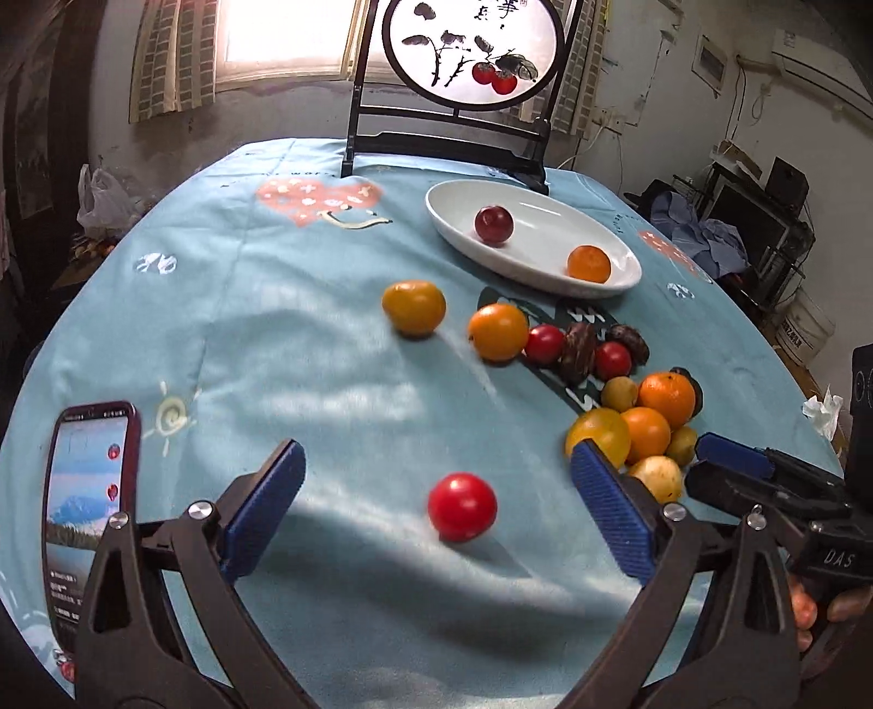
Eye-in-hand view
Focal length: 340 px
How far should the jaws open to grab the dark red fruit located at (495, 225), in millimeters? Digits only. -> 38
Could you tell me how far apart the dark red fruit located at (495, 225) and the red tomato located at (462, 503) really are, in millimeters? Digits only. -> 261
